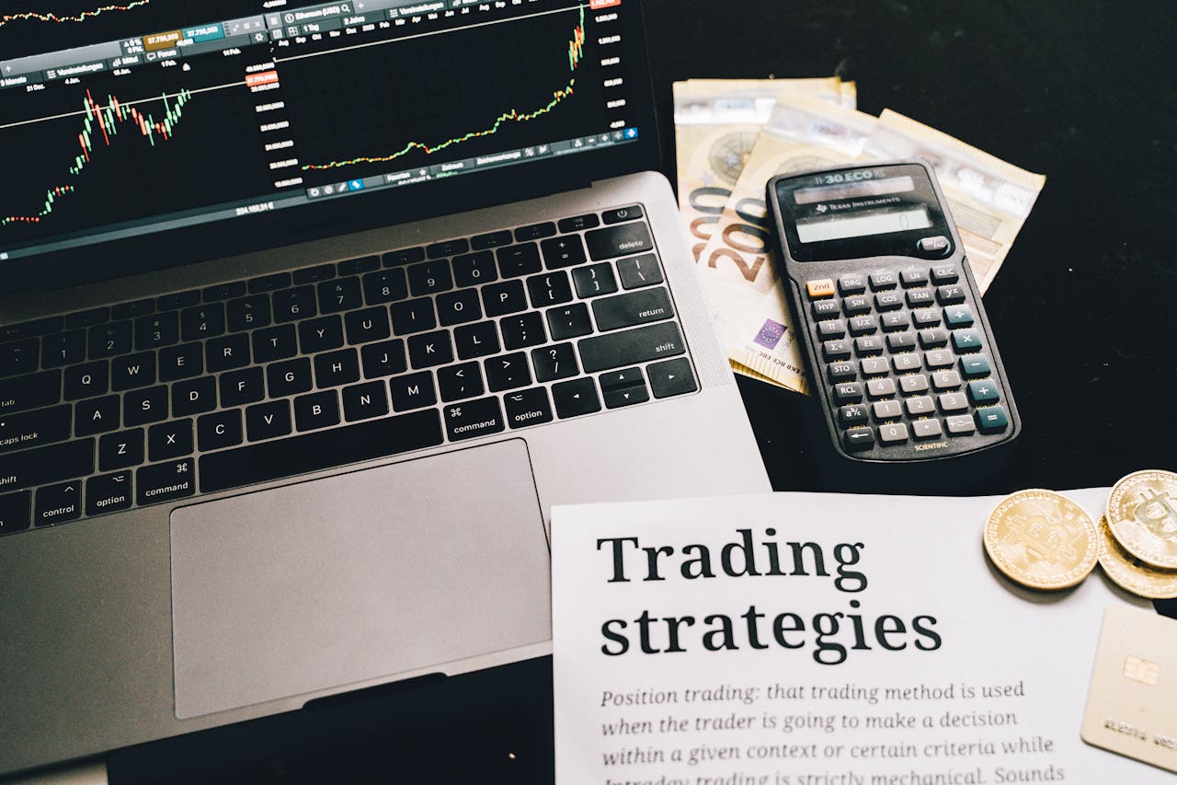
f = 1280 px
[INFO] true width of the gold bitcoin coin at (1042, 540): 4.3 cm
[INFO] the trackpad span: 14.0 cm
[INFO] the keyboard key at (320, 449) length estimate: 9.5 cm
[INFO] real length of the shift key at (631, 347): 4.1 cm
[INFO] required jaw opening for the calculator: 7.3 cm
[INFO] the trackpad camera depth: 47.2 cm
